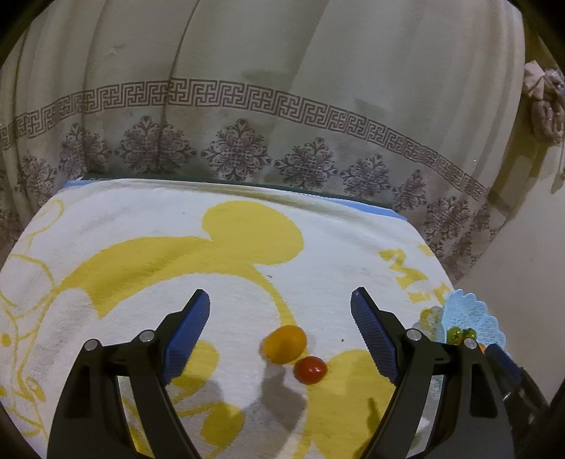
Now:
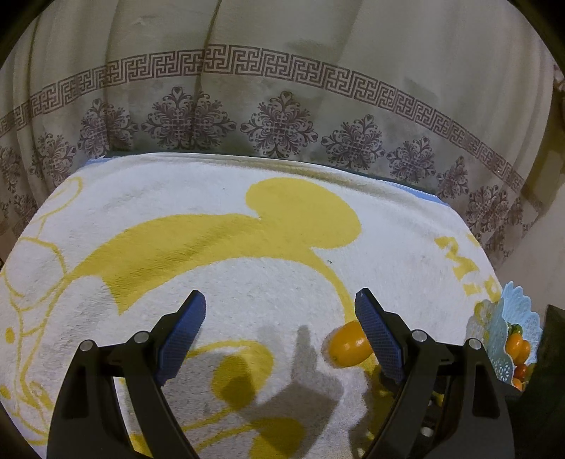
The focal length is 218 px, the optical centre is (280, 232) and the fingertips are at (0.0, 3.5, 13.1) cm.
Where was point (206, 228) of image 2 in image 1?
[166, 248]
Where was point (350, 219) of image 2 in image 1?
[294, 237]
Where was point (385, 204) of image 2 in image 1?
[330, 221]
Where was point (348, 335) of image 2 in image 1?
[280, 337]
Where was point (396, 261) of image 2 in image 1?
[334, 273]
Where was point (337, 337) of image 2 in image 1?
[271, 339]
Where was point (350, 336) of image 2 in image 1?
[282, 338]
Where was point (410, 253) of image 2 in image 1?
[350, 266]
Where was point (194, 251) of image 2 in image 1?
[157, 268]
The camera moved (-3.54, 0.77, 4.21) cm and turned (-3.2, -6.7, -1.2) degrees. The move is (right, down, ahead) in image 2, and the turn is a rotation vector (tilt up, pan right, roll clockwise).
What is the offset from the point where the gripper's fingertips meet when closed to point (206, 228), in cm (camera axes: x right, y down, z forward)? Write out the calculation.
In image 1: (166, 248)
Lens distortion: too large to triangulate
Estimated depth ≈ 21.6 cm
Right of the camera ≈ -7.7 cm
Down from the camera ≈ -0.4 cm
Offset = (right, down, depth) - fingertips = (-7.7, -0.4, 21.6) - (0.0, 3.5, 13.1) = (-7.7, -3.9, 8.5) cm
Would the fingertips close on that exact spot? no
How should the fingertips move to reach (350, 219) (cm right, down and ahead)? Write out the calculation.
In image 1: (294, 237)
Lens distortion: too large to triangulate
Estimated depth ≈ 28.2 cm
Right of the camera ≈ 9.5 cm
Down from the camera ≈ -1.7 cm
Offset = (right, down, depth) - fingertips = (9.5, -1.7, 28.2) - (0.0, 3.5, 13.1) = (9.5, -5.2, 15.1) cm
Would the fingertips close on that exact spot? no
